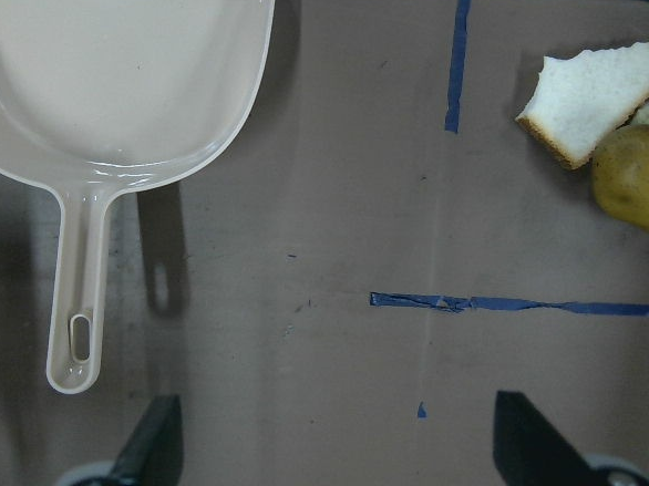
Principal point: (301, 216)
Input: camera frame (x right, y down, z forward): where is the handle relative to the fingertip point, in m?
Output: (-0.154, -0.013, 0.170)
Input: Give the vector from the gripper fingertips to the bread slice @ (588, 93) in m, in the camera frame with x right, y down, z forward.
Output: (0.200, -0.151, 0.214)
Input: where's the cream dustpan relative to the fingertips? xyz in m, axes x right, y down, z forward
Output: (-0.160, -0.166, 0.223)
